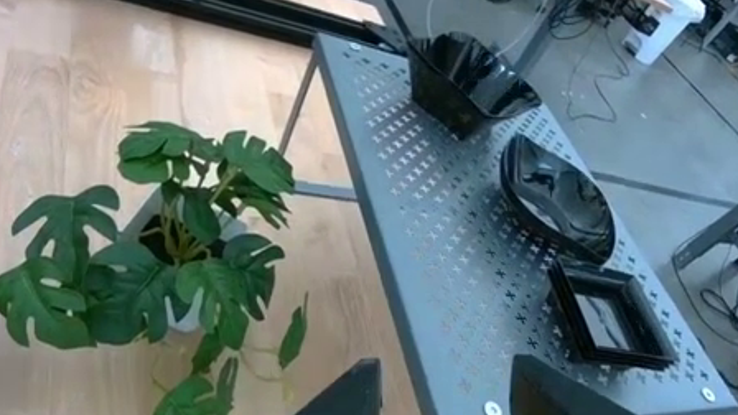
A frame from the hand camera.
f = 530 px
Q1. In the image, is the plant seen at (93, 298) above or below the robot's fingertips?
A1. In the image, the plant seen at (93, 298) is above the robot's fingertips.

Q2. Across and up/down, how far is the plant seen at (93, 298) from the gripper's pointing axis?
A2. The alignment correction needed for the plant seen at (93, 298) in gripper coordinates is 17 cm left and 5 cm down.

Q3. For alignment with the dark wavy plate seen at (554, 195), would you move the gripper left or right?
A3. It's right for the dark wavy plate seen at (554, 195).

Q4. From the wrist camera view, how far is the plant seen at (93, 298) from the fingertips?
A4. Approximately 24 cm.

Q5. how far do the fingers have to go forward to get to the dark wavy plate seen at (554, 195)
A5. Still 26 cm.

